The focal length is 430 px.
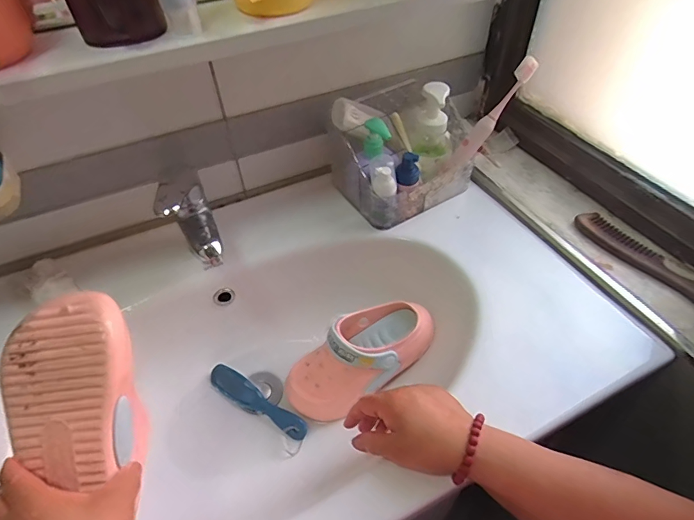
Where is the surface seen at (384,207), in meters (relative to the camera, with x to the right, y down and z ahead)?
(0.052, -0.073, 0.597)

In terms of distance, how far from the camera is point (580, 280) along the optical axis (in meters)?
0.54

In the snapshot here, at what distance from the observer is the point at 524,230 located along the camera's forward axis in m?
0.61

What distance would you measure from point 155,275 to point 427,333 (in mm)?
409

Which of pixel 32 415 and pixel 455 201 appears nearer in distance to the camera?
pixel 32 415

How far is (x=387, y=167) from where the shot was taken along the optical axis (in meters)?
0.57

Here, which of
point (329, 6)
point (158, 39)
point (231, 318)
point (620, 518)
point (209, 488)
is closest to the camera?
point (620, 518)

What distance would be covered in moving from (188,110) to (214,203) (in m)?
0.15

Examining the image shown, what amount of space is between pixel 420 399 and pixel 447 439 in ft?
0.14

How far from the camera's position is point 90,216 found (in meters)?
0.63

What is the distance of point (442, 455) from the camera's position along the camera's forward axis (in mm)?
366

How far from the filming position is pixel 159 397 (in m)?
0.61

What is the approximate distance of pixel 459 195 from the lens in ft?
2.23

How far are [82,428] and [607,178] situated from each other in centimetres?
67.5

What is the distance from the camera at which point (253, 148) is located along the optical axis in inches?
24.74

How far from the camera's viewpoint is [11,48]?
0.35 meters

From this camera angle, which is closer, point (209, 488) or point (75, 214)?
point (209, 488)

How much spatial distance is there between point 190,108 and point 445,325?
441 mm

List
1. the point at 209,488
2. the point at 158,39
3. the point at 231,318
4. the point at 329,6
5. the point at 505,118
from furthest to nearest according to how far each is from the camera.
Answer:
the point at 505,118, the point at 231,318, the point at 209,488, the point at 329,6, the point at 158,39

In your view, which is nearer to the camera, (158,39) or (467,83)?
(158,39)

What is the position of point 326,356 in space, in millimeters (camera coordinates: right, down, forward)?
(-28, 129, 578)

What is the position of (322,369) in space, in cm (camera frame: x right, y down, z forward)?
(-3.3, 14.6, 57.3)

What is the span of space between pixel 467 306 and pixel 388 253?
13.2 cm
